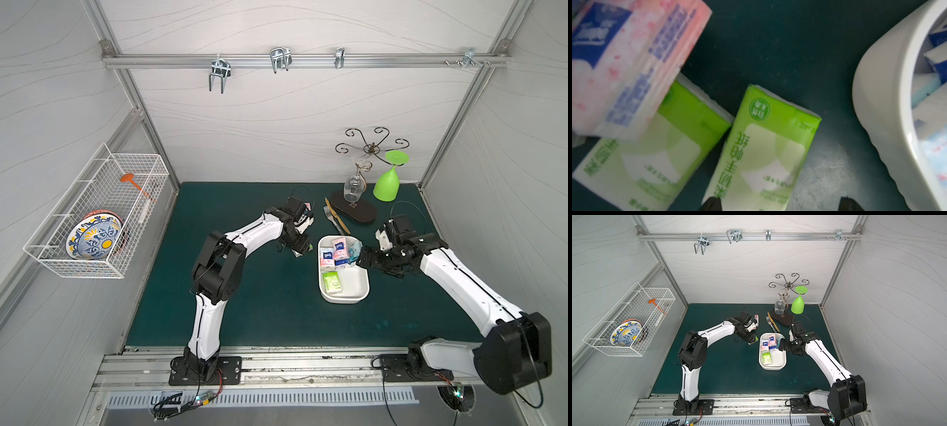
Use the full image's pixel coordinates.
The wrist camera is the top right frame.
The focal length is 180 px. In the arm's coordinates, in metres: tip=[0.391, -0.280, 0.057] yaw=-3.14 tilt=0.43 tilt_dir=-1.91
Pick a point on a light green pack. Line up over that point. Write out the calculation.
Light green pack: at (765, 156)
Where the gripper would land: (777, 192)
Offset right in the picture ≈ -0.007 m
Offset up in the picture ≈ 0.021 m
Picture right, in the arm's axes = (cos(yaw), sin(yaw)) = (cos(-3.14), sin(-3.14)) = (-1.000, -0.002)
Picture up, in the arm's axes = (-sin(yaw), cos(yaw)) = (0.002, -1.000)
Move = offset right × picture right + offset up × picture up = -0.007 × (-1.000, -0.002) + 0.021 × (0.002, -1.000) = (0.007, -0.021) m
New position = tip + move = (0.391, -0.280) + (0.007, -0.021) = (0.398, -0.301) m
Distance to move = √(0.007² + (-0.021)²) = 0.022 m
Lined up before moving (within 0.02 m)? 0.022 ≥ 0.02, so no
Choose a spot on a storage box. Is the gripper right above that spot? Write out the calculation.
Storage box: at (886, 123)
Where the gripper would land: (777, 192)
Offset right in the picture ≈ 0.050 m
Offset up in the picture ≈ 0.043 m
Picture right, in the arm's axes = (cos(yaw), sin(yaw)) = (cos(-3.14), sin(-3.14)) = (-1.000, -0.002)
Picture up, in the arm's axes = (-sin(yaw), cos(yaw)) = (0.002, -1.000)
Move = offset right × picture right + offset up × picture up = 0.050 × (-1.000, -0.002) + 0.043 × (0.002, -1.000) = (-0.050, -0.043) m
New position = tip + move = (0.391, -0.280) + (-0.050, -0.043) = (0.341, -0.323) m
Distance to move = √((-0.050)² + (-0.043)²) = 0.066 m
Lined up (within 0.02 m)? 0.066 ≥ 0.02, so no
